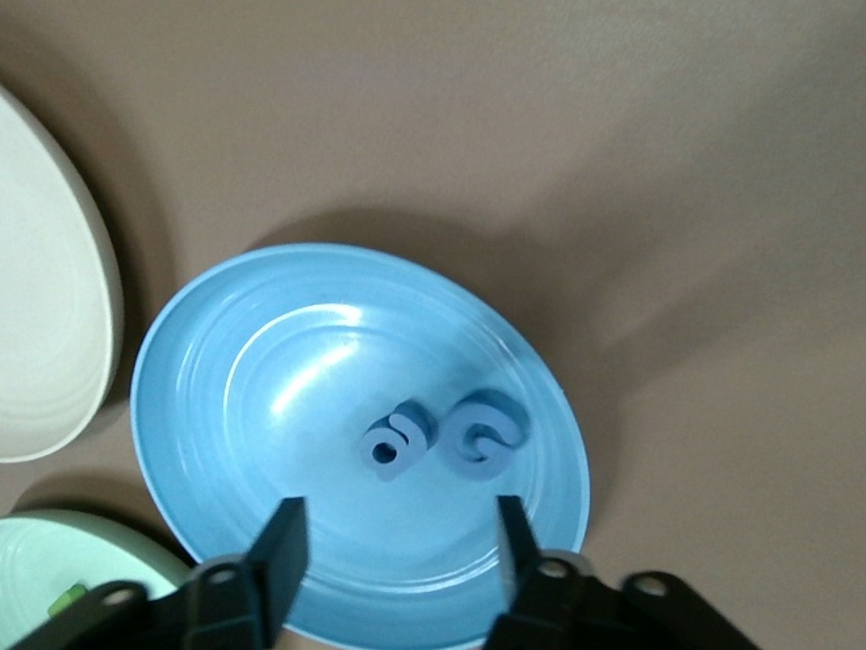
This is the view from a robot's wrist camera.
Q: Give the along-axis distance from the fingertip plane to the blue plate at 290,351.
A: Something like 0.070 m.
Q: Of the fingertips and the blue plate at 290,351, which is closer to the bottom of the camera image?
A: The fingertips are closer to the bottom edge than the blue plate at 290,351.
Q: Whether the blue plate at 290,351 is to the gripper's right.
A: No.
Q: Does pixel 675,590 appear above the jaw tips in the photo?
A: No.
